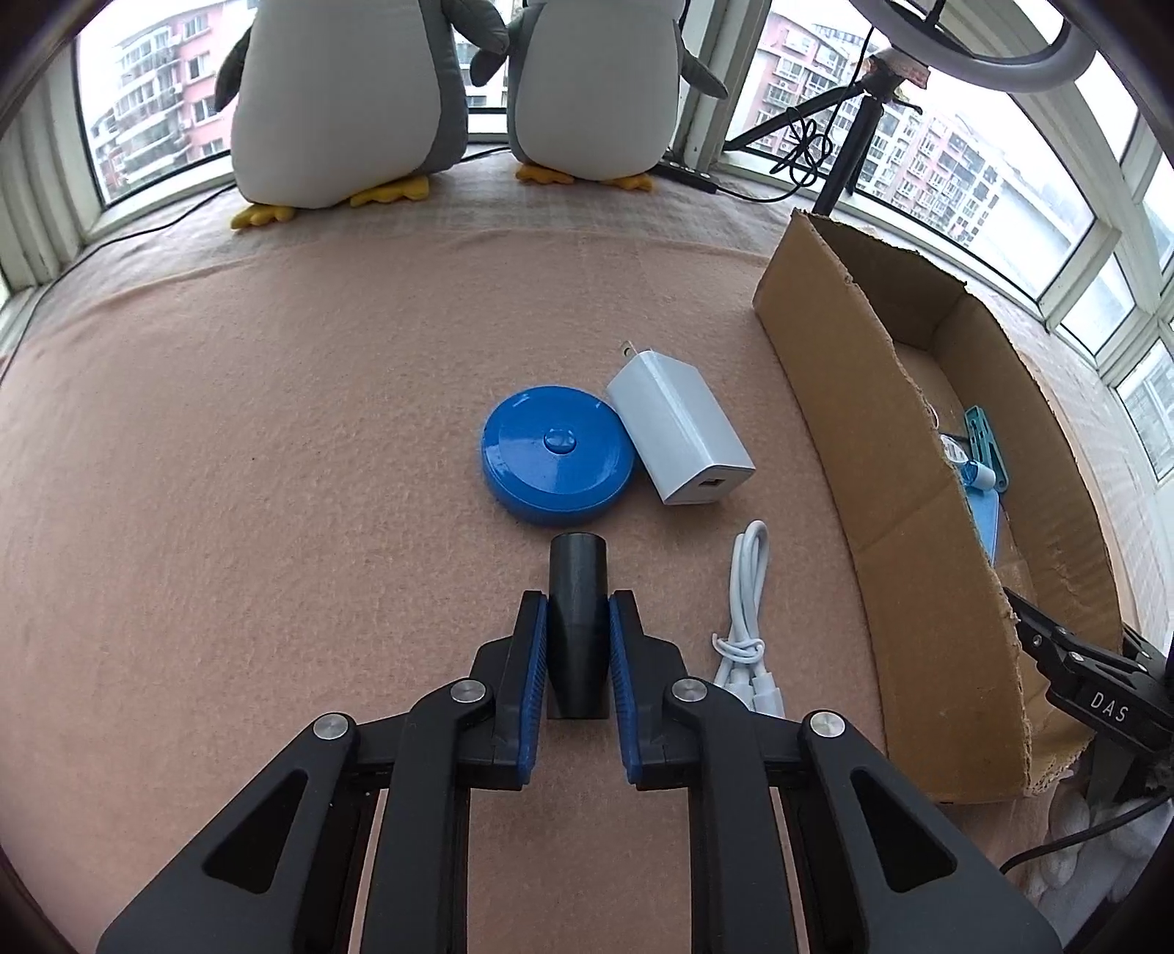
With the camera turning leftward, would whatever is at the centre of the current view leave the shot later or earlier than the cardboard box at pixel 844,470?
later
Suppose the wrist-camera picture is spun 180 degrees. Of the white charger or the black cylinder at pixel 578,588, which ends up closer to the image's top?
the black cylinder
